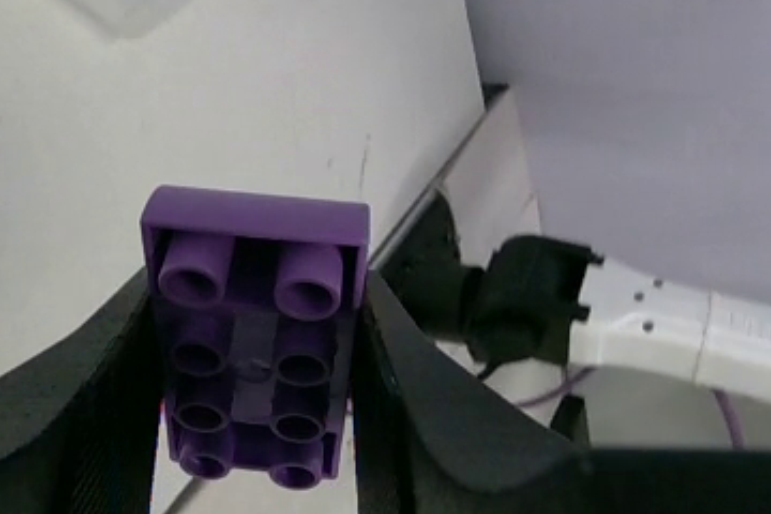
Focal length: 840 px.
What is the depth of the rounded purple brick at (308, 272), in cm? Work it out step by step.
Physical size ≈ 1.0 cm
Edge pixels: (308, 245), (308, 320)
Apparent size = 320 - 245 = 75 px
Distance = focal length · physical size / apparent size = 840 · 1.0 / 75 = 11.2 cm
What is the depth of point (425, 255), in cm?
68.3
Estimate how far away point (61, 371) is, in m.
0.096
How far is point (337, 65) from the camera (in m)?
0.598
